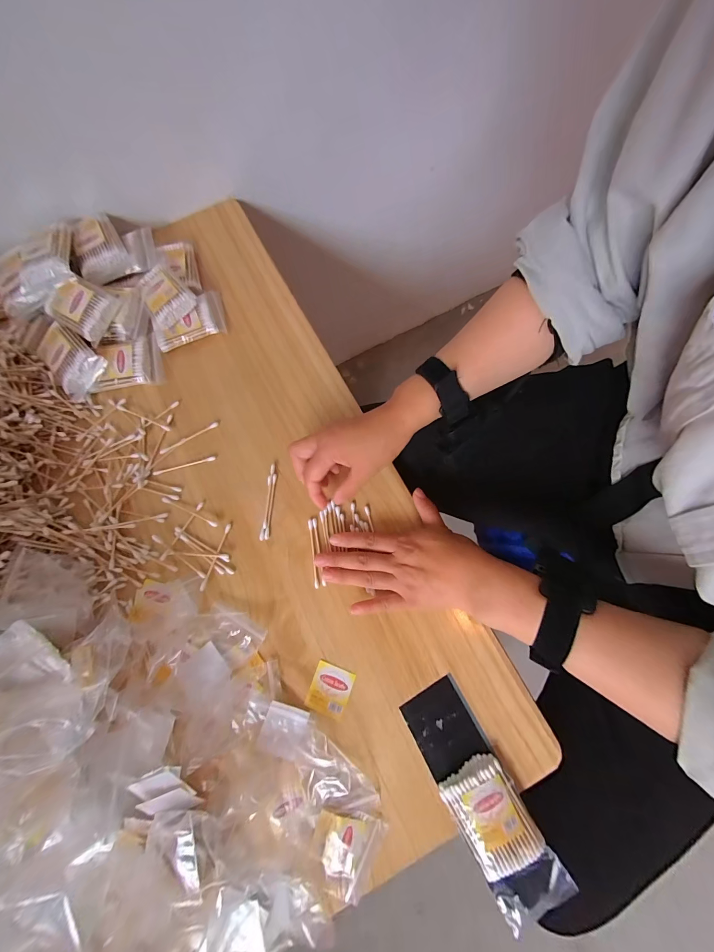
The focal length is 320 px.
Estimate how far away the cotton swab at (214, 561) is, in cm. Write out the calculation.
Opposite edges: (230, 522), (201, 592)
Actual size ~ 8.1 cm
Size in pixels = sqrt((230 - 201)**2 + (592 - 522)**2) = 76 px
Depth = focal length * actual size / size in pixels = 320 * 8.1 / 76 = 34.1 cm
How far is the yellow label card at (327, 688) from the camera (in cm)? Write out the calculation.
Opposite edges: (338, 666), (321, 714)
Actual size ~ 5.0 cm
Size in pixels = sqrt((338 - 321)**2 + (714 - 666)**2) = 51 px
Depth = focal length * actual size / size in pixels = 320 * 5.0 / 51 = 31.4 cm
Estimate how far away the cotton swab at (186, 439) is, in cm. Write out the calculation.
Opposite edges: (160, 453), (219, 422)
Actual size ~ 7.9 cm
Size in pixels = sqrt((219 - 160)**2 + (453 - 422)**2) = 67 px
Depth = focal length * actual size / size in pixels = 320 * 7.9 / 67 = 37.7 cm
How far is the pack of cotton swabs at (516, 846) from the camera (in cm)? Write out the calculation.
Opposite edges: (459, 769), (547, 912)
Actual size ~ 14.6 cm
Size in pixels = sqrt((547 - 459)**2 + (912 - 769)**2) = 168 px
Depth = focal length * actual size / size in pixels = 320 * 14.6 / 168 = 27.8 cm
